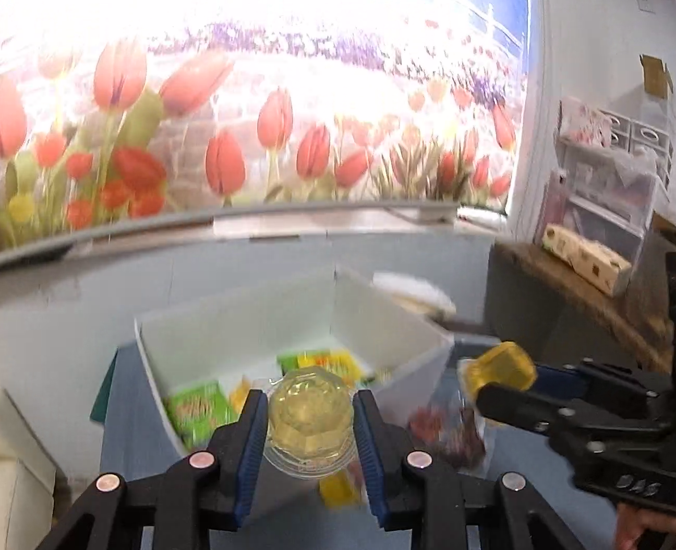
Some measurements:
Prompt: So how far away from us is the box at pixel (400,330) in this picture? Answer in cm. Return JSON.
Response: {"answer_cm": 38.9}

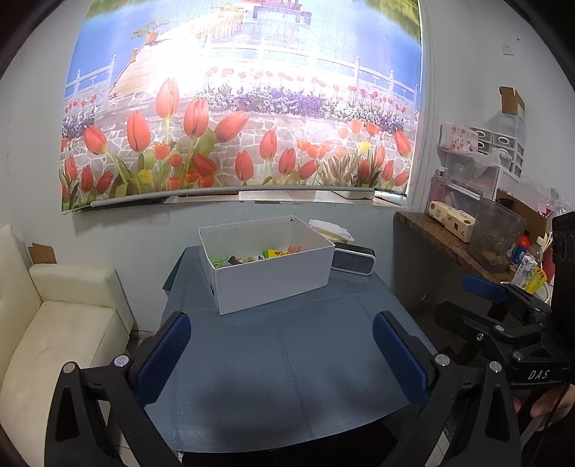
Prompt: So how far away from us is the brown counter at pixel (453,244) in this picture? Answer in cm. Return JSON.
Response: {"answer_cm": 61.2}

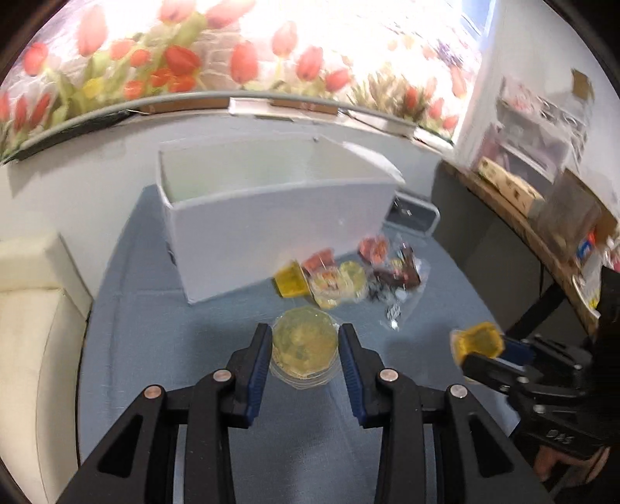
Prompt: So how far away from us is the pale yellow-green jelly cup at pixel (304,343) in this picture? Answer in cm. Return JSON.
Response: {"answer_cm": 11.1}

